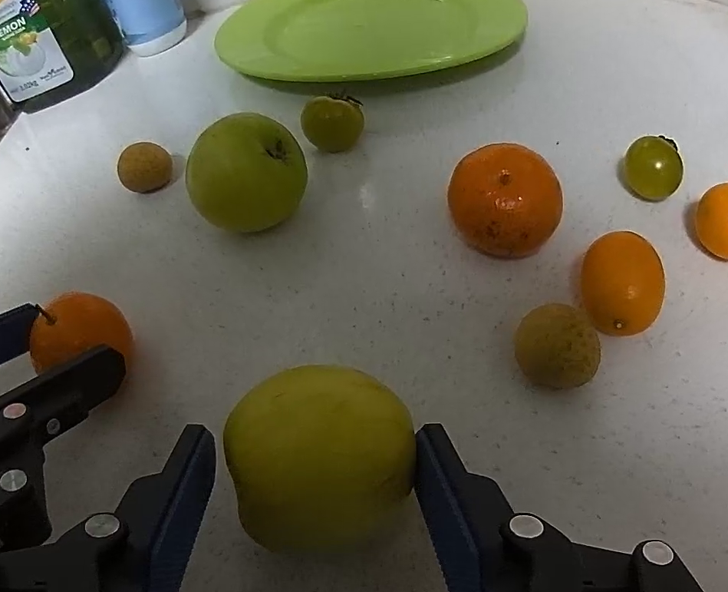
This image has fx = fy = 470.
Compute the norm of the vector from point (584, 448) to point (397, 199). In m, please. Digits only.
0.125
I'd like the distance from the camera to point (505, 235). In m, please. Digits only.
0.158
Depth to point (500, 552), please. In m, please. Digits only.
0.071
